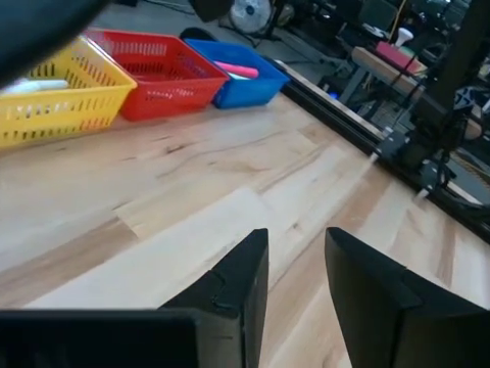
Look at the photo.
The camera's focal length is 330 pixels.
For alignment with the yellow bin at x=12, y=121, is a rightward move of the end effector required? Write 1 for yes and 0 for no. 0
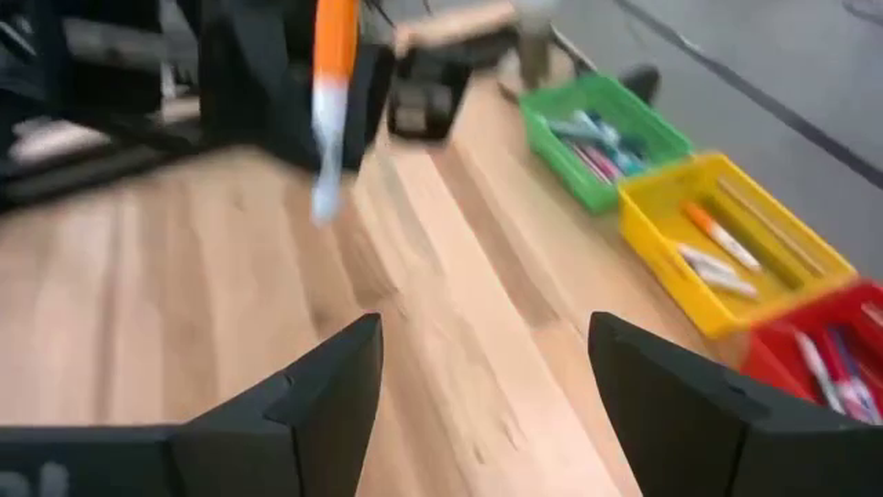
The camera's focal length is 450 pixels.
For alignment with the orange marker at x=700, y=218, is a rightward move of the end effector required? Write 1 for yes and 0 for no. 1
